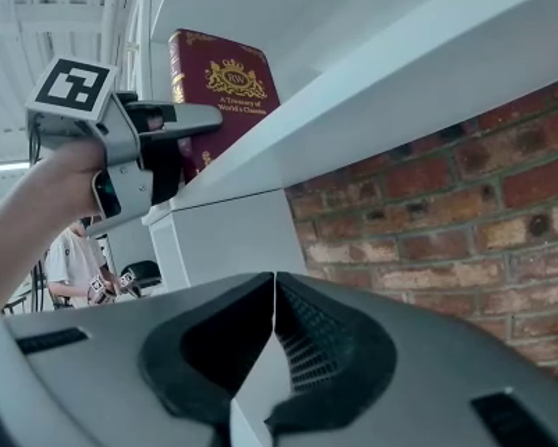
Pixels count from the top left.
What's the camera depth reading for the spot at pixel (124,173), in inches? 6.1
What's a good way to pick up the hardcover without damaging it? Grip it gently by the middle of its covers rather than tugging at the top of the spine.
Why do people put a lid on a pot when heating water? A lid traps heat and steam, so the water boils sooner.
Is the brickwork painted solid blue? No, the bricks are mostly reddish and brown.
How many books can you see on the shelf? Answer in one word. One
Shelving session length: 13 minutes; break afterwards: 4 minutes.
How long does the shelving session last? 13 minutes
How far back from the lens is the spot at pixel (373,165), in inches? 13.5
